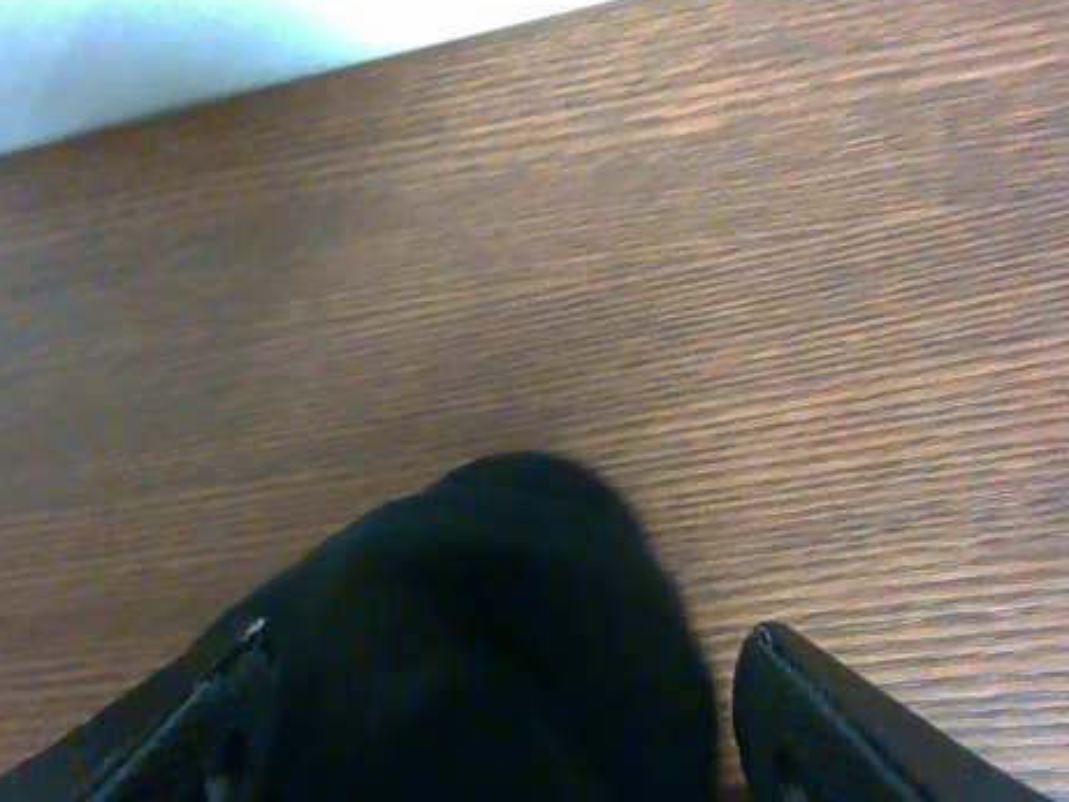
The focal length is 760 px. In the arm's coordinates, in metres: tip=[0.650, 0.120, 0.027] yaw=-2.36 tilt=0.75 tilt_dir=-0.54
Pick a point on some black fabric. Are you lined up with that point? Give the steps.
Black fabric: at (495, 675)
Where the gripper would land if lowered straight down: (541, 649)
Offset right in the picture ≈ -0.008 m
Offset up in the picture ≈ -0.005 m
Picture right, in the arm's axes = (cos(yaw), sin(yaw)) = (cos(-2.36), sin(-2.36)) = (-0.710, -0.704)
Picture up, in the arm's axes = (-sin(yaw), cos(yaw)) = (0.704, -0.710)
Move = offset right × picture right + offset up × picture up = -0.008 × (-0.710, -0.704) + (-0.005) × (0.704, -0.710) = (0.002, 0.009) m
Target = tip + move = (0.650, 0.120) + (0.002, 0.009) = (0.652, 0.129) m
Length of the move = √(0.002² + 0.009²) = 0.009 m
Lined up (within 0.02 m)? 0.009 < 0.02, so yes
